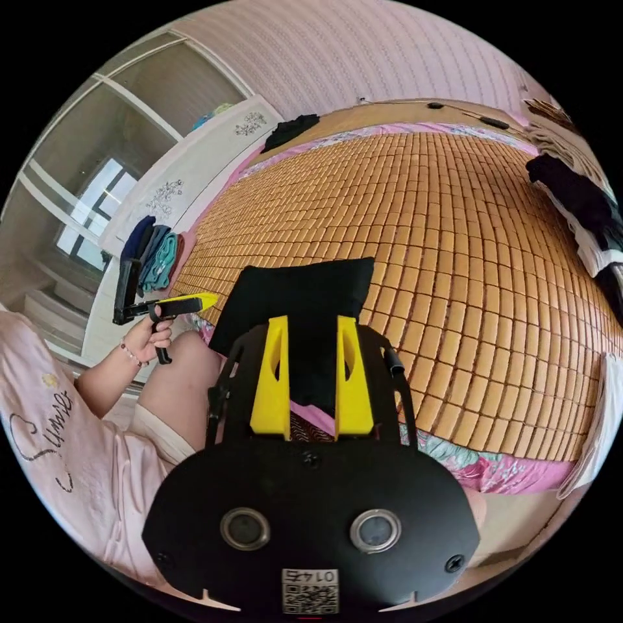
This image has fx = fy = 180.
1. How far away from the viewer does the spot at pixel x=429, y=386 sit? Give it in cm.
18.5 centimetres
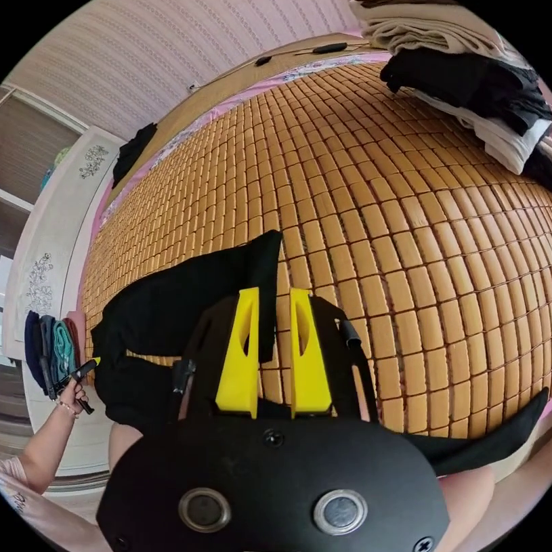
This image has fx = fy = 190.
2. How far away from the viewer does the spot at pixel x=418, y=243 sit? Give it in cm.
16.6 centimetres
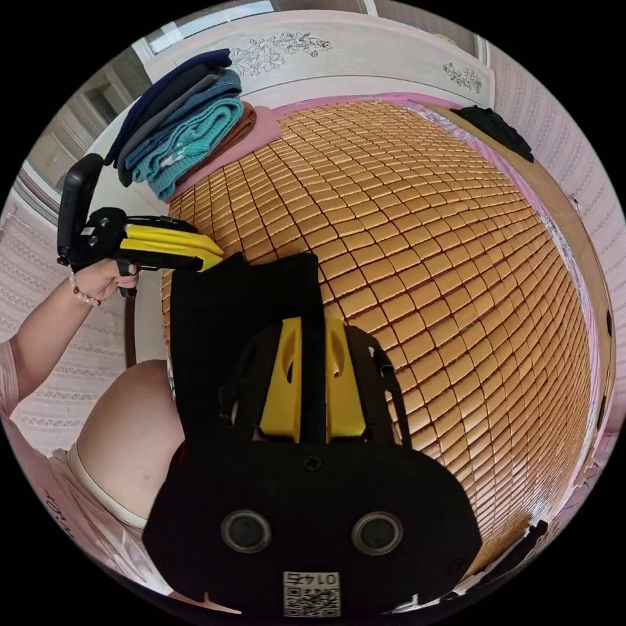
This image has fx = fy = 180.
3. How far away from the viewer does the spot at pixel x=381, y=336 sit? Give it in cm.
17.8 centimetres
